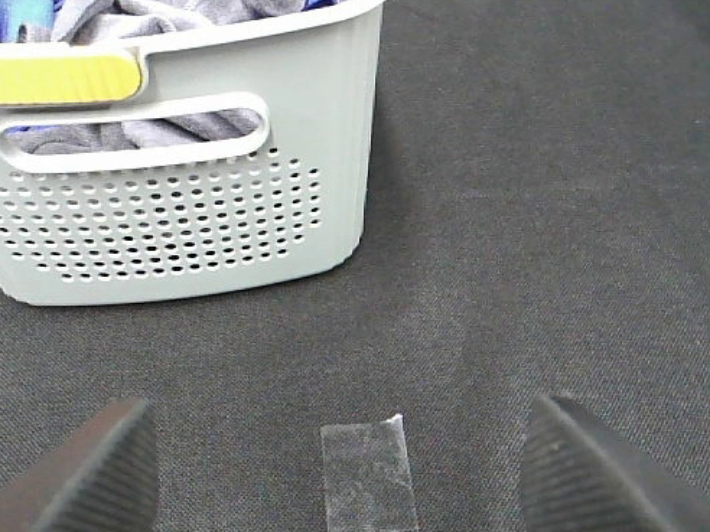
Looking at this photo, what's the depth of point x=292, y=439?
The depth is 38.0 cm.

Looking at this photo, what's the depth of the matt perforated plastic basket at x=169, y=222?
The depth is 37.3 cm.

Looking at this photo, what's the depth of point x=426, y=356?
The depth is 41.3 cm.

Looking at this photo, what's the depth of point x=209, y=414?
The depth is 38.8 cm.

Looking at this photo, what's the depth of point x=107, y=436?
The depth is 9.9 cm.

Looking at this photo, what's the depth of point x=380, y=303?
The depth is 43.6 cm.

